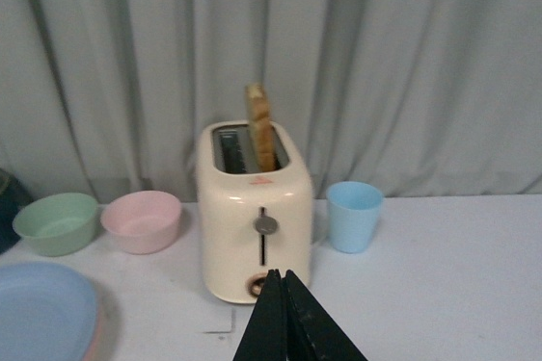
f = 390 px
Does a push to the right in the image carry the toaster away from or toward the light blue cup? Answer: toward
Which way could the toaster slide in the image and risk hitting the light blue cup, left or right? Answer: right
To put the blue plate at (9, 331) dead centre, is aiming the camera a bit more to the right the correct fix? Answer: no
